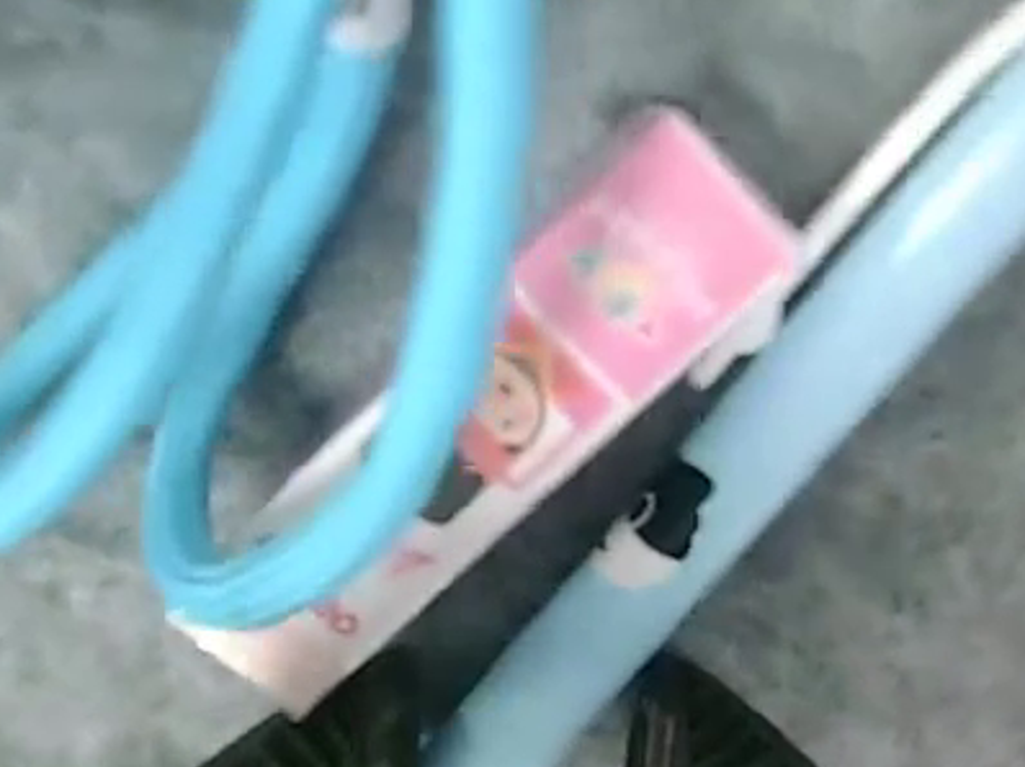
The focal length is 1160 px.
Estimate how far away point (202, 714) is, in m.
0.121
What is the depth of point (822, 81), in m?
0.097
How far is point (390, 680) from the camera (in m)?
0.115
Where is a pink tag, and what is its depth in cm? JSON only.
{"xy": [668, 250], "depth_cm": 8.7}
